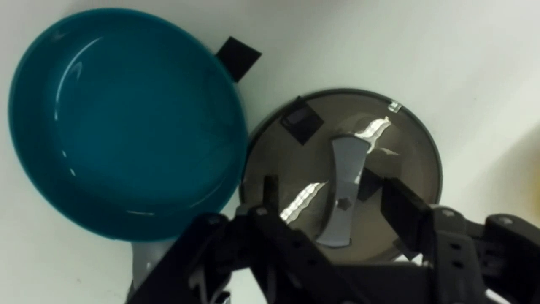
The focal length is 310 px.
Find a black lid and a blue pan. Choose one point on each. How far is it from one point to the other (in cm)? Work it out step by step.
Black lid: pixel (291, 164), depth ~ 17.2 cm
Blue pan: pixel (135, 123), depth ~ 16.9 cm
Difference across the image ~ 8.8 cm
Depth difference = 17.2 - 16.9 = 0.3 cm
Distance = sqrt(difference across the image**2 + depth difference**2) = sqrt(8.8**2 + 0.3**2) = 8.8 cm
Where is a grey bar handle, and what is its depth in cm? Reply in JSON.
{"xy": [348, 169], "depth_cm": 17.0}
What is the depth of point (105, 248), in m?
0.197
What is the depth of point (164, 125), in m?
0.169
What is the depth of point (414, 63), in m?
0.159
